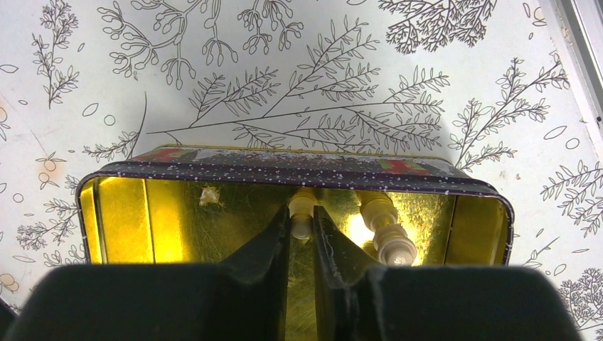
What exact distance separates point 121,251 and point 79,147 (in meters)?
0.07

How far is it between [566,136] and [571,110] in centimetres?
1.3

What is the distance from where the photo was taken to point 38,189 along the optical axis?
0.18 metres

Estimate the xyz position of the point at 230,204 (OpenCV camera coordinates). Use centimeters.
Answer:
(-4.1, 1.7, 17.0)

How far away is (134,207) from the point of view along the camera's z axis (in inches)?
5.95

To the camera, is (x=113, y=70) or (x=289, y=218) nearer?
(x=289, y=218)

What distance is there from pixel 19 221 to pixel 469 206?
0.842 feet

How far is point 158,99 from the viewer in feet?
0.53

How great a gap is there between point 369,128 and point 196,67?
93 millimetres

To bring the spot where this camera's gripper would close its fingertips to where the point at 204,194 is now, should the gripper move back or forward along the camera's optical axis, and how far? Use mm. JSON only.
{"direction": "forward", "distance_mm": 19}

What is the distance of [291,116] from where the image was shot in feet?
0.52

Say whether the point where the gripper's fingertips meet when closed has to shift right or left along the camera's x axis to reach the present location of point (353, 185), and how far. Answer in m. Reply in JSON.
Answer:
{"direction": "right", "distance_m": 0.018}

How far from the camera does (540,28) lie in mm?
143

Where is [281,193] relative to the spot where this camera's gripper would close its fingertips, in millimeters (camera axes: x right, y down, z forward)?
(-12, -8, 16)

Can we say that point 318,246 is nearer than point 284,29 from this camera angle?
Yes

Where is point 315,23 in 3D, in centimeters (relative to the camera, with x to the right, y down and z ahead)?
(0.5, -7.2, 14.7)

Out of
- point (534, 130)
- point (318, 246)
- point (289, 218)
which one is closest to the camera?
point (318, 246)

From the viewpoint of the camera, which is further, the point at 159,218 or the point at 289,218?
the point at 159,218

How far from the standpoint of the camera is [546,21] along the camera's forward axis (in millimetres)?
142

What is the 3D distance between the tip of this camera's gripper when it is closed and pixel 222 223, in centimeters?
5.2

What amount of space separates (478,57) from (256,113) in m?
0.11

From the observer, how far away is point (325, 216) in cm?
12.5

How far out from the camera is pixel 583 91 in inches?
5.92

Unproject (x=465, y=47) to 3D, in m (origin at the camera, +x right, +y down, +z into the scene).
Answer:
(0.077, -0.061, 0.146)

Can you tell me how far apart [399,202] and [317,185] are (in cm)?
7.3

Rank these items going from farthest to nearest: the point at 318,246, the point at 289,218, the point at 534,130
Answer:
the point at 534,130 > the point at 289,218 > the point at 318,246

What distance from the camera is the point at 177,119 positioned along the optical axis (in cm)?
16.3
